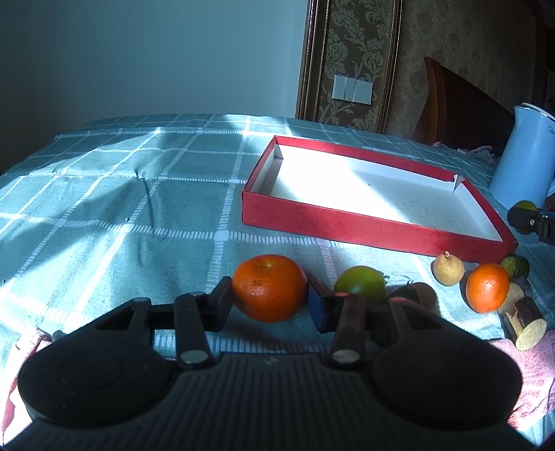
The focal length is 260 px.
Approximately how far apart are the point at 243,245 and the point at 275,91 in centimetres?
74.2

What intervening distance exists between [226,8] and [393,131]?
856mm

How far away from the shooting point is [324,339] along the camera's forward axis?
0.470ft

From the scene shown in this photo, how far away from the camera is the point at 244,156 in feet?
1.24

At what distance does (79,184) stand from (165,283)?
22.1 centimetres

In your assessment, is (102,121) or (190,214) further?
(102,121)

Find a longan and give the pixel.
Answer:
(447, 269)

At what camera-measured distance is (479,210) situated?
0.921 feet

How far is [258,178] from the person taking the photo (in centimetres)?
27.7

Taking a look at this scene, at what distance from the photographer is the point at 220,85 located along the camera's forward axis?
75.1cm

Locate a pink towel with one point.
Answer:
(520, 364)

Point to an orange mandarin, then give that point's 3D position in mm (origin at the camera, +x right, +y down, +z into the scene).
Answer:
(269, 287), at (-1, 34, 127)

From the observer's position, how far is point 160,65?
0.66m

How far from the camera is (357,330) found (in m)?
0.07

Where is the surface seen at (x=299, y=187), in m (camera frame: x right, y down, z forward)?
(0.034, -0.037, 0.300)

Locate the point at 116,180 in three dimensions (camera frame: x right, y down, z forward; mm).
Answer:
(-194, -50, 283)

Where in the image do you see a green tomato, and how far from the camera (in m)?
(361,283), 0.147 m

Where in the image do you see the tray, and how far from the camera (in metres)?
[375,229], 0.207 metres

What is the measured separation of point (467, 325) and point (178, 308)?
0.20 m

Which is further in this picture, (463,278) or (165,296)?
(463,278)

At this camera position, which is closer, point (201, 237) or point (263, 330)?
point (263, 330)

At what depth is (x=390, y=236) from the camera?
20.8 cm
